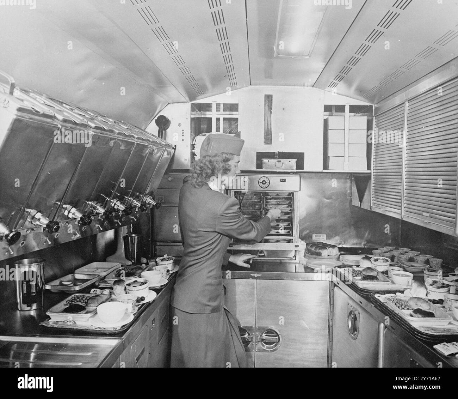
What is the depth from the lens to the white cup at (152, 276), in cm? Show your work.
Edges: (140, 277), (161, 277)
Actual span across the line of sight ≈ 15.1 cm
Span in pixels = 161 - 140 = 21 px
Focal length ≈ 360 px
Depth = focal length × actual span / span in pixels = 360 × 15.1 / 21 = 258.9 cm
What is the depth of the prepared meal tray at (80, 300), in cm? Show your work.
Edges: (46, 314), (111, 296)
Actual span across the line of sight ≈ 36.4 cm
Span in pixels = √((111 - 46)² + (314 - 296)²) = 67 px
Depth = focal length × actual span / span in pixels = 360 × 36.4 / 67 = 195.6 cm
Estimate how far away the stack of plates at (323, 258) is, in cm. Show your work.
Edges: (304, 256), (339, 257)
Actual span across the line of sight ≈ 33.6 cm
Span in pixels = √((339 - 304)² + (257 - 256)²) = 35 px
Depth = focal length × actual span / span in pixels = 360 × 33.6 / 35 = 345.6 cm
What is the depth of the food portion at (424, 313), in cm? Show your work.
Edges: (410, 314), (434, 315)
Actual span across the line of sight ≈ 13.2 cm
Span in pixels = √((434 - 410)² + (315 - 314)²) = 24 px
Depth = focal length × actual span / span in pixels = 360 × 13.2 / 24 = 198.0 cm
